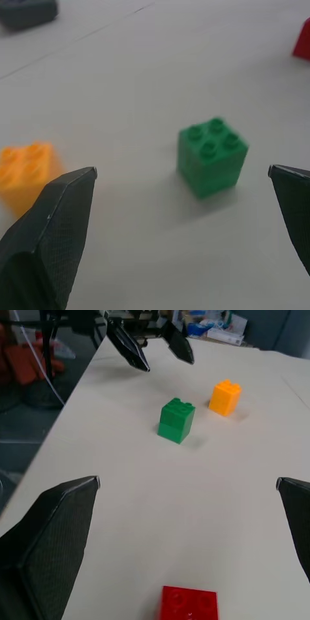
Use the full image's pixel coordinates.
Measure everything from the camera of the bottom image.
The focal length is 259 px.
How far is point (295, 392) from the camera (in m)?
0.50
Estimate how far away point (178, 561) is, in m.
0.19
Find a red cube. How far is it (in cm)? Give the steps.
Position in the image: (189, 605)
Edge pixels: (160, 604), (217, 604)
Apparent size = 217 − 160 = 57 px
Physical size ≈ 3.0 cm
Distance from the camera = focal length × physical size / apparent size = 259 × 3.0 / 57 = 13.6 cm
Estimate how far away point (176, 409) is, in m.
0.29
